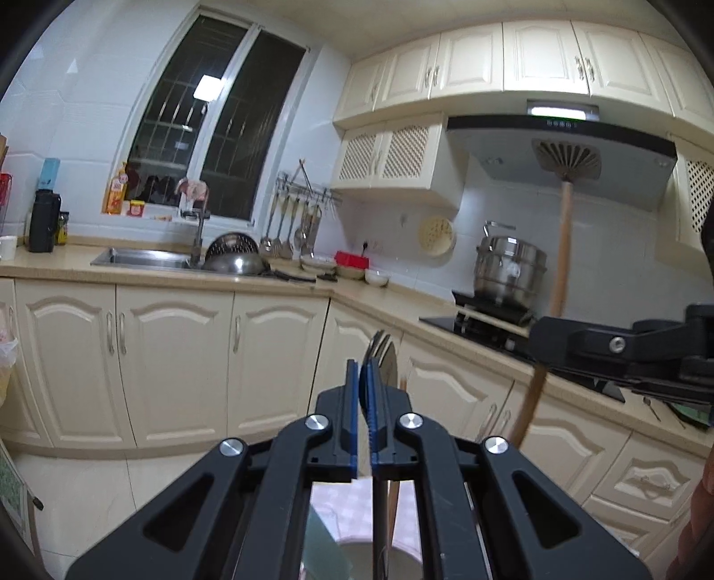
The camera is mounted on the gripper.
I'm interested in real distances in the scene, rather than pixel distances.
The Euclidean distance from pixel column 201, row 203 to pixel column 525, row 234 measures 154.9 centimeters.
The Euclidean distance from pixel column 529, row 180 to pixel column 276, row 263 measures 140.1 centimeters.
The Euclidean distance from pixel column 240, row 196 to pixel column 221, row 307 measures 84.8 centimeters.
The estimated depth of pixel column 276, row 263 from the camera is 146.8 centimeters.
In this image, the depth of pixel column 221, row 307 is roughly 86.9 centimeters.
